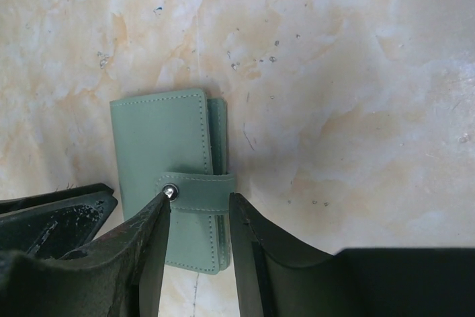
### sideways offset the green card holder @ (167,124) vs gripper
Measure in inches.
0.8 inches left

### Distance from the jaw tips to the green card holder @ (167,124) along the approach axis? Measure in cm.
4.0 centimetres

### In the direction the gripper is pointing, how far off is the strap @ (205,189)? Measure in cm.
0.7 centimetres

